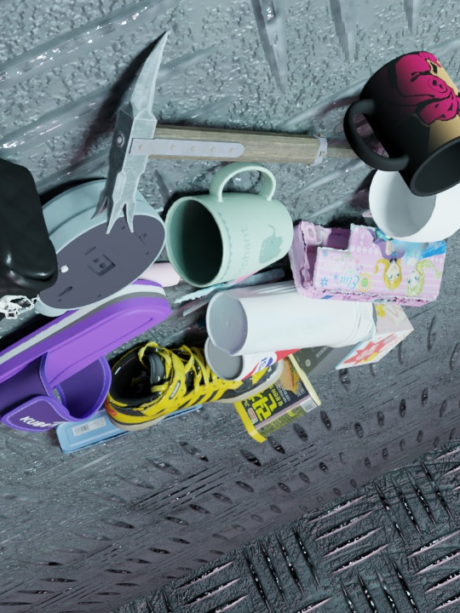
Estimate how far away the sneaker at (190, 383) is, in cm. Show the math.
Opposite edges: (105, 410), (283, 360)
Physical size parallel to the image plane ≈ 23.1 cm
Apparent size = √((283 − 105)² + (410 − 360)²) = 185 px
Focal length ≈ 780 px
Depth = focal length × physical size ÷ apparent size = 780 × 23.1 ÷ 185 = 97.4 cm
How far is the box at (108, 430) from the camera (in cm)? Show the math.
Opposite edges: (62, 452), (199, 405)
Physical size parallel to the image plane ≈ 20.3 cm
Apparent size = √((199 − 62)² + (452 − 405)²) = 145 px
Depth = focal length × physical size ÷ apparent size = 780 × 20.3 ÷ 145 = 109.2 cm
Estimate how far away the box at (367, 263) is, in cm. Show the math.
Opposite edges: (288, 255), (444, 268)
Physical size parallel to the image plane ≈ 18.1 cm
Apparent size = √((444 − 288)² + (268 − 255)²) = 157 px
Depth = focal length × physical size ÷ apparent size = 780 × 18.1 ÷ 157 = 89.9 cm
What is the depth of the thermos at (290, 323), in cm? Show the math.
Opposite edges: (206, 323), (373, 309)
Physical size parallel to the image plane ≈ 19.6 cm
Apparent size = √((373 − 206)² + (323 − 309)²) = 168 px
Depth = focal length × physical size ÷ apparent size = 780 × 19.6 ÷ 168 = 91.0 cm
